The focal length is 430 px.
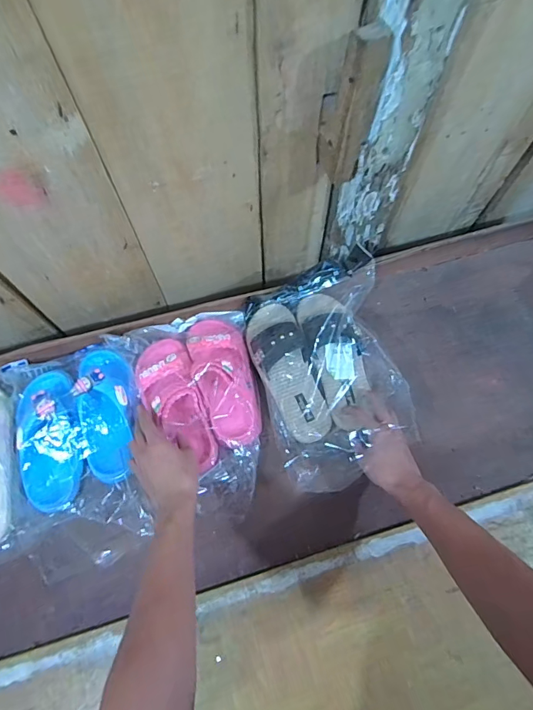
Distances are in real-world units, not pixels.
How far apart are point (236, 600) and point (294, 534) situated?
0.119m

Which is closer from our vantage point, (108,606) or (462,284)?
(108,606)

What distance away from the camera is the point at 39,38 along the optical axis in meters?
0.371

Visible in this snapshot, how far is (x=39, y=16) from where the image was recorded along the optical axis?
1.171 feet

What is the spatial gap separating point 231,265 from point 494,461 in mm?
547

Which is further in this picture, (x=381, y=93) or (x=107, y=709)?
(x=381, y=93)

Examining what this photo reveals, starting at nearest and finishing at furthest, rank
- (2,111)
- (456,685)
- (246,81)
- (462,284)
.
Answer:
(2,111)
(246,81)
(456,685)
(462,284)

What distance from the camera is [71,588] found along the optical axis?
59.6 cm

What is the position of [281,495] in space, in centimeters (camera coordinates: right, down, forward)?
(2.2, 21.5, 65.9)

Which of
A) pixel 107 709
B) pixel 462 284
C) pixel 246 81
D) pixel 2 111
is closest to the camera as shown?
pixel 107 709

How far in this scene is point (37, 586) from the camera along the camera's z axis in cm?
60.2

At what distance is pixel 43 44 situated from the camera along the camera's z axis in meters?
0.377

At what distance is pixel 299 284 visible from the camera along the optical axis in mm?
722

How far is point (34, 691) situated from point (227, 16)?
82.9 centimetres

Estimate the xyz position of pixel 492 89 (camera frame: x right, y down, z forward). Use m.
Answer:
(0.302, -0.356, 0.562)

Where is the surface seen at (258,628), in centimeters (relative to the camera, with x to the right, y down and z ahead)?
(-1.1, 37.3, 59.2)

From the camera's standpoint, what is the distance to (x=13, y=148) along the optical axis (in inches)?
17.80

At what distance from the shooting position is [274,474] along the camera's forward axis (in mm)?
667

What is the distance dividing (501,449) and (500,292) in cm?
28.5

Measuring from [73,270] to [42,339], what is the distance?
0.697 feet

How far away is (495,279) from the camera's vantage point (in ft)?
2.555

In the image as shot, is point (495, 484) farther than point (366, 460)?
Yes

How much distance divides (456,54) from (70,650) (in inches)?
35.54
